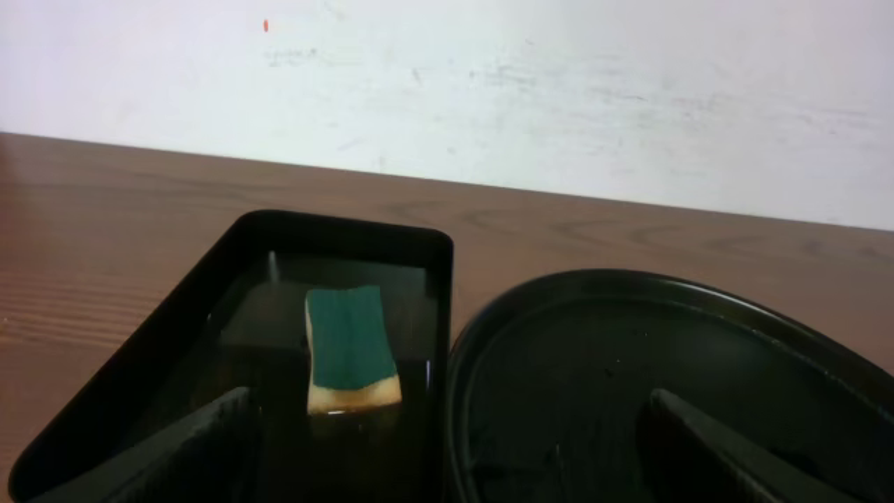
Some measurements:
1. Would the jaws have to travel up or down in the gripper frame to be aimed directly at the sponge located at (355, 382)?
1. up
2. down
2
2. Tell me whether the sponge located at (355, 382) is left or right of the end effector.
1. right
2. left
2
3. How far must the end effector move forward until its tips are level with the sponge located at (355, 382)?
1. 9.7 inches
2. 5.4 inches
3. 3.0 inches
2
